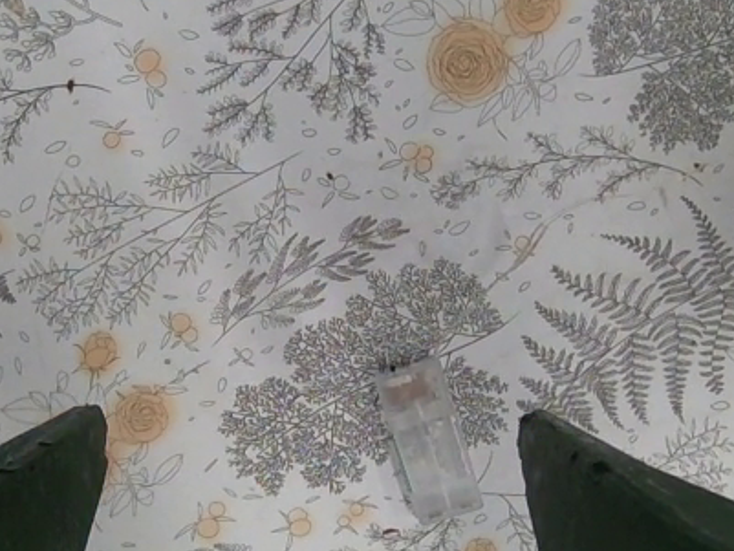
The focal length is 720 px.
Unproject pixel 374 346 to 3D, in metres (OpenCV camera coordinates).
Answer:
(0.003, 0.036, 0.359)

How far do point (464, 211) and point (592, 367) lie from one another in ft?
0.33

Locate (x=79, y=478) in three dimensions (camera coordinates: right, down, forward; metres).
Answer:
(-0.053, 0.037, 0.126)

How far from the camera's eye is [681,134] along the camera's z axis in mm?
365

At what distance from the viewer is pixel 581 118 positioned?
0.36 metres

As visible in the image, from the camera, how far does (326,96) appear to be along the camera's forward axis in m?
0.36

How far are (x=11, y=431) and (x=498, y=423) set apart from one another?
25.0cm

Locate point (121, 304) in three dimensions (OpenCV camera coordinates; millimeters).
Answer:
(-124, 15, 354)

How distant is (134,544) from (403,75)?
0.900 ft

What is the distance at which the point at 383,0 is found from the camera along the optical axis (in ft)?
1.18

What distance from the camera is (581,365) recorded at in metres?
0.36

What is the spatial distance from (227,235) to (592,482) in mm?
272

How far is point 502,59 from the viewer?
36.2 cm

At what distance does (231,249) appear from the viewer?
1.169ft

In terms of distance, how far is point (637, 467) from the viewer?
109 mm

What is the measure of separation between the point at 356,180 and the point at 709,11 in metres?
0.19

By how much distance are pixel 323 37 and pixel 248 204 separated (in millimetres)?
89

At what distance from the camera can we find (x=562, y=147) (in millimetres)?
363
